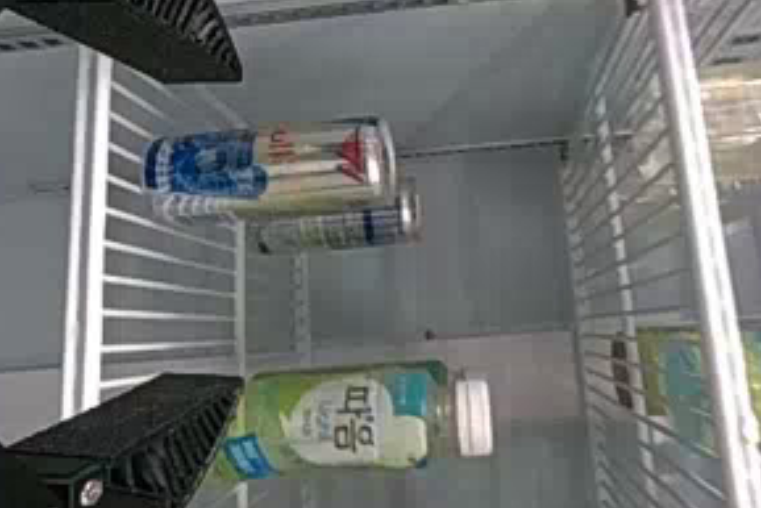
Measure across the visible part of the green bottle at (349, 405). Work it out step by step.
Physical size ~ 5.1 cm
Edge pixels: (347, 369), (354, 466)
Size in the image = sqrt((354 - 347)**2 + (466 - 369)**2) = 97 px
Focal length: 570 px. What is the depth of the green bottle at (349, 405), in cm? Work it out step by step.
Distance from the camera = focal length * physical size / size in the image = 570 * 5.1 / 97 = 30.0 cm
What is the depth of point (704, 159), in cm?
24.8
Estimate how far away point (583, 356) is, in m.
0.551
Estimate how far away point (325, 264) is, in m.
0.604
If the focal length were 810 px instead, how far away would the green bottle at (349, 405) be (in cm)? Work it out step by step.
Distance from the camera = focal length * physical size / size in the image = 810 * 5.1 / 97 = 42.6 cm
